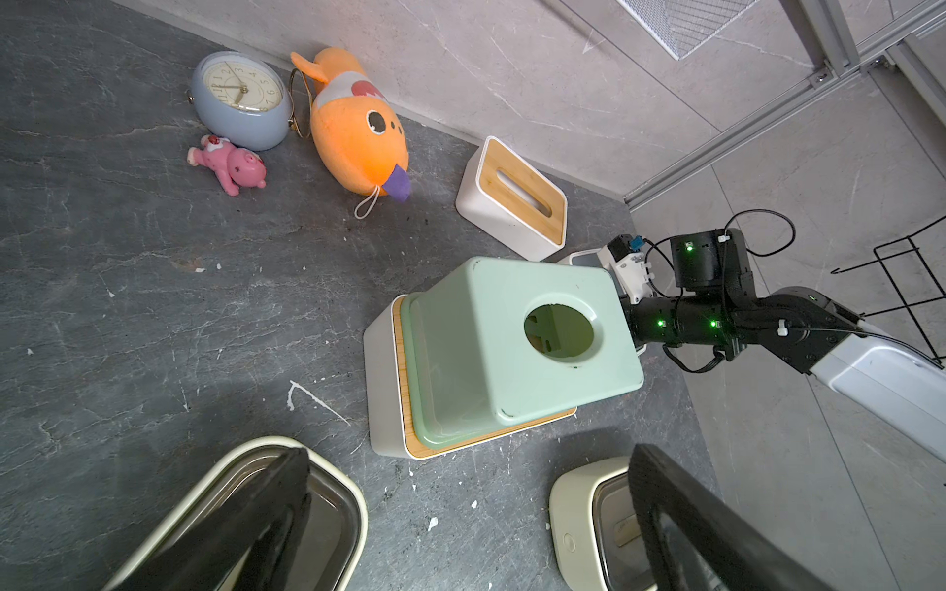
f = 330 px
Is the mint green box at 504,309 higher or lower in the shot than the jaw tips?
Higher
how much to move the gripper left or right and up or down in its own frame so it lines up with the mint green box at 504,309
Right 2.2 cm, down 3.0 cm
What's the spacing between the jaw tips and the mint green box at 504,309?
13.9 cm
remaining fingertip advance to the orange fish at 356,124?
31.0 cm
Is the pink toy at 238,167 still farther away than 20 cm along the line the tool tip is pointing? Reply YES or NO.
YES
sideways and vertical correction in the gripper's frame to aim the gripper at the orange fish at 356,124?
Left 11.8 cm, up 7.1 cm
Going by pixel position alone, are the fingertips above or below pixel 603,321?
Below
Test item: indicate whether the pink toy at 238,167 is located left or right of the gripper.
Left
